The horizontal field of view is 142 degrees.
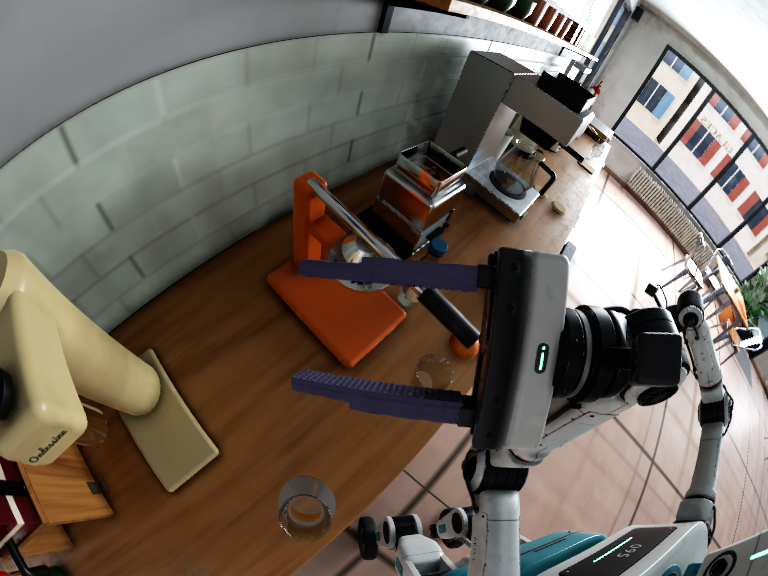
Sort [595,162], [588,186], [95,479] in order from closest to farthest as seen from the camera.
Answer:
1. [95,479]
2. [588,186]
3. [595,162]

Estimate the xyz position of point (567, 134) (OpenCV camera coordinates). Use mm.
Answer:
(481, -402, 646)

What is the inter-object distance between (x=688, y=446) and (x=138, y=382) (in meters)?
3.814

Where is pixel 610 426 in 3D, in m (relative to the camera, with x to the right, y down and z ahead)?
(1.608, 0.983, 1.639)

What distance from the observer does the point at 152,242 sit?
18.92 inches

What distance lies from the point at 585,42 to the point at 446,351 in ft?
5.869

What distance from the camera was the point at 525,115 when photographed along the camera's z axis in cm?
69.7

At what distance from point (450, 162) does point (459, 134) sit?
11.03 inches

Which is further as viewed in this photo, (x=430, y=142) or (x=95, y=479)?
(x=430, y=142)

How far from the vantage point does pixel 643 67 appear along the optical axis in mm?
2463

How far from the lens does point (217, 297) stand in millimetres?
612

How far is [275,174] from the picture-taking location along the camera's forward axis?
25.09 inches

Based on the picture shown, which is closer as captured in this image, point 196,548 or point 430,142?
point 196,548

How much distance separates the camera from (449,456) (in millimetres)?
1389

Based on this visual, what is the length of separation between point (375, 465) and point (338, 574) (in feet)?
3.596

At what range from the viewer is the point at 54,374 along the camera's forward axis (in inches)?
6.04

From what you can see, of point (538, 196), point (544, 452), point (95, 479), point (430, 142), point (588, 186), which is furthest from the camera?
point (588, 186)

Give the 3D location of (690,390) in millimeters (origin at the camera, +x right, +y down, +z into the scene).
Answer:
(3234, 1082, 1998)

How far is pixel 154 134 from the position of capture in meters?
0.344

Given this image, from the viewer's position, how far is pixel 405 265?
0.194 meters

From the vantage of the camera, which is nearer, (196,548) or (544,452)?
(544,452)

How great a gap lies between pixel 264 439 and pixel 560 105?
101.2cm

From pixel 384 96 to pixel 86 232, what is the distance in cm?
73.2
